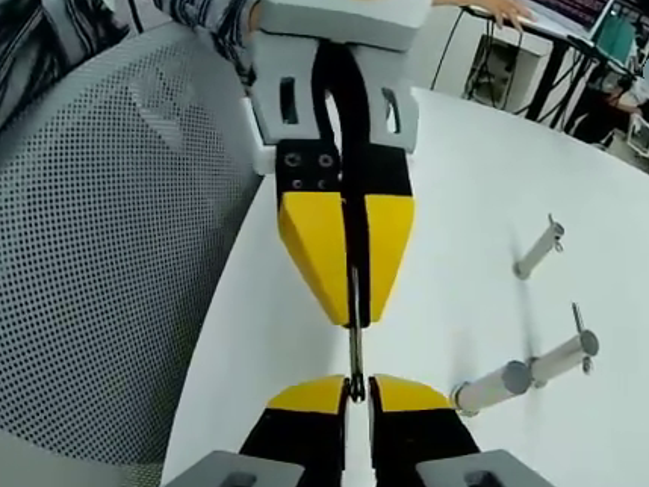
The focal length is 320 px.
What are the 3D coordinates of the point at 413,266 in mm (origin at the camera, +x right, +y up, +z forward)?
(71, -19, 247)

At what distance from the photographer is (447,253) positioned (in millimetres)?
257

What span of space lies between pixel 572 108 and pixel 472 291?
2.121 meters

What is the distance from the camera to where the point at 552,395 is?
0.588 ft

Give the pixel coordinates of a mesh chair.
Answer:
[67, 321]

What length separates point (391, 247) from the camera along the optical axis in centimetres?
10.9

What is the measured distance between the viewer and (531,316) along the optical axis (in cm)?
22.1

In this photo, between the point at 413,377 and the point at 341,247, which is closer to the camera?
the point at 341,247

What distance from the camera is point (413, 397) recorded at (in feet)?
0.295

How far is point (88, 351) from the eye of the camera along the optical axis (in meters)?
0.147

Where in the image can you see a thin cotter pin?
(353,342)

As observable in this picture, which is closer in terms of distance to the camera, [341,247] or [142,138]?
[341,247]

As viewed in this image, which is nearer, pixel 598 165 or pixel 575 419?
pixel 575 419

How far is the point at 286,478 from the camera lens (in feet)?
0.163

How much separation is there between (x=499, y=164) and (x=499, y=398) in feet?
0.992

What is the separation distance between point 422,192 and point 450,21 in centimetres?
173.9

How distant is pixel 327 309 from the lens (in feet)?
0.354

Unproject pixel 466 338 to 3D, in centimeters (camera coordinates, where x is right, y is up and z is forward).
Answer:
(10.3, -7.0, 21.1)

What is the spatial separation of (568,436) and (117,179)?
37.1 cm
